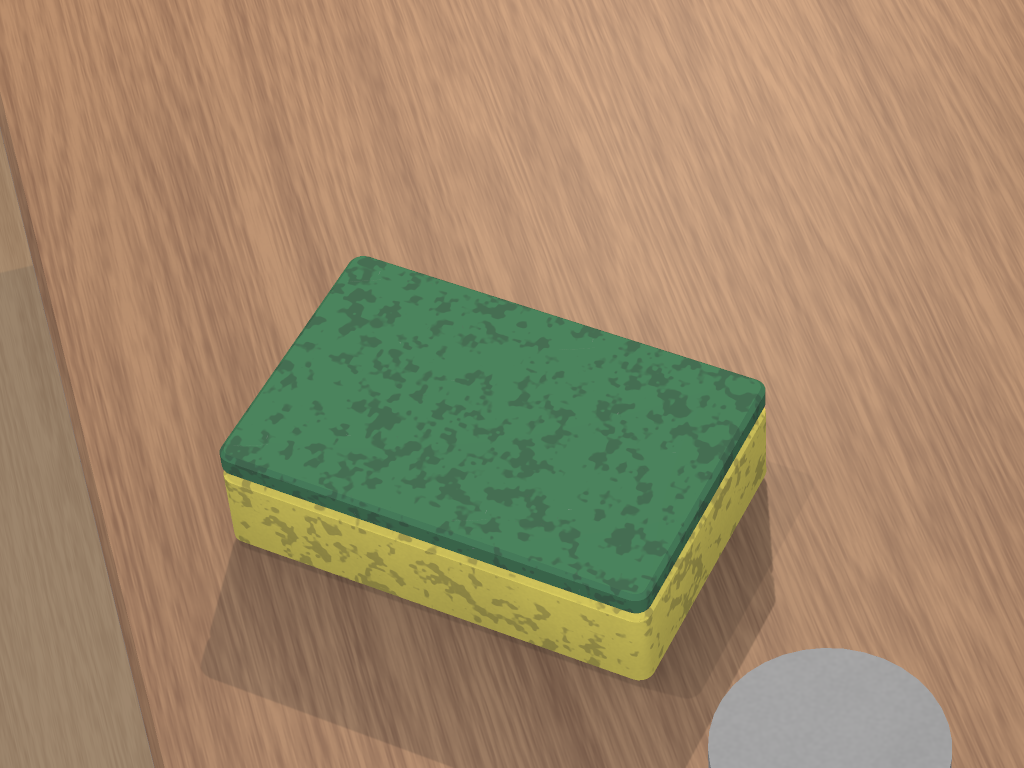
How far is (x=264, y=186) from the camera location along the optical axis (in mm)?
830

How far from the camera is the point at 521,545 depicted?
0.715 m

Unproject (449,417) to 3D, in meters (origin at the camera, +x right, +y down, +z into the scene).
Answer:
(-0.013, 0.007, 0.739)

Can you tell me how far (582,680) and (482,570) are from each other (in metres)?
0.032

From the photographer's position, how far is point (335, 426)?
0.739 m

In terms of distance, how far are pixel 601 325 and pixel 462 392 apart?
0.061 metres

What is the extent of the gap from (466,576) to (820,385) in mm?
102

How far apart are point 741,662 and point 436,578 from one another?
0.066 metres

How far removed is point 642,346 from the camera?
74.9 cm

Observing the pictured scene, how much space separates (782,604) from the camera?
0.738 metres

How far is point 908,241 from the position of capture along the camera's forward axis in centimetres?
80.6

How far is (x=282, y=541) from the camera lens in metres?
0.748

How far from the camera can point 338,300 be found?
763mm

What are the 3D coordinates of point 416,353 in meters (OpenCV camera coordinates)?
(-0.021, -0.007, 0.752)

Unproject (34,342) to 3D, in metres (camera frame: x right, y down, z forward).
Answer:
(-0.246, -0.021, 1.803)

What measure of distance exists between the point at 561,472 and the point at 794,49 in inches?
6.66

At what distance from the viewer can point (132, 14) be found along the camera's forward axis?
873 millimetres

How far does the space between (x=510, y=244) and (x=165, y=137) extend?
9.3 cm
